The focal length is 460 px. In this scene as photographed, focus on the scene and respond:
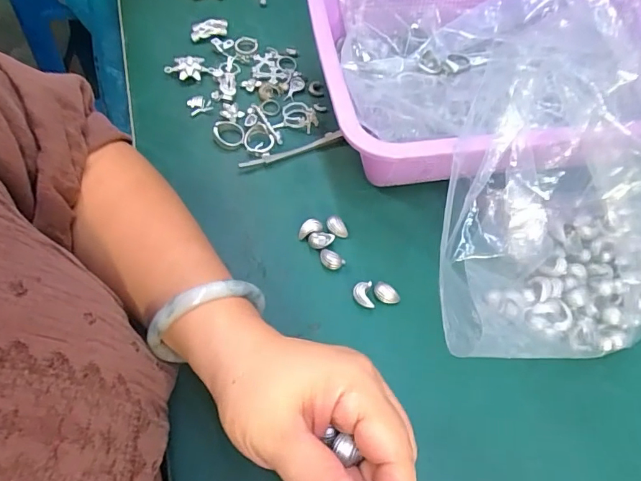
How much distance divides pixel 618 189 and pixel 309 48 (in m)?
0.309

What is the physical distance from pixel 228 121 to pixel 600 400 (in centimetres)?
35.9

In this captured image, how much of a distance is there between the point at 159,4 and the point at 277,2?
0.124 m

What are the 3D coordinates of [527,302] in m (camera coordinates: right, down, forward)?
(0.146, 0.044, 0.326)

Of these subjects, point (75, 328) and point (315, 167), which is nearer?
point (75, 328)

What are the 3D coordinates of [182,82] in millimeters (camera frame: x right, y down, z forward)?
(-130, -148, 435)

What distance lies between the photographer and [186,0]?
496 millimetres

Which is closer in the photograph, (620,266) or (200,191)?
(620,266)

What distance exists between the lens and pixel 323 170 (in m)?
0.397

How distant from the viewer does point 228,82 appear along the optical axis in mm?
435

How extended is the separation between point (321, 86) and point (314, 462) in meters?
0.346

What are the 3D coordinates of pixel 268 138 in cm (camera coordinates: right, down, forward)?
(-4.5, -8.9, 40.5)

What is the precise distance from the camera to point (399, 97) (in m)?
0.388

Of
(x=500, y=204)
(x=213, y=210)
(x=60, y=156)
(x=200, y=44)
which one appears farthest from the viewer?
(x=200, y=44)

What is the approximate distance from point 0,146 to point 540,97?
383 mm

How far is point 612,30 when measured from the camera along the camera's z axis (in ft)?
1.170

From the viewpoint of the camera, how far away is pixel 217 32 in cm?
46.7

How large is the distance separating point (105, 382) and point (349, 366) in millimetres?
107

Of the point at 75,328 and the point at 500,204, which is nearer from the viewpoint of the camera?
the point at 75,328

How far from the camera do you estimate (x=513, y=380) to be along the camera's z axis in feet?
1.015

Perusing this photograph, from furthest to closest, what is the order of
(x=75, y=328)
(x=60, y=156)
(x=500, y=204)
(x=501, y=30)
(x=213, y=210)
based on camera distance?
1. (x=501, y=30)
2. (x=213, y=210)
3. (x=500, y=204)
4. (x=60, y=156)
5. (x=75, y=328)

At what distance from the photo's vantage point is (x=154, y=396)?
23.4 centimetres

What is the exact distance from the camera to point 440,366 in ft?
1.026
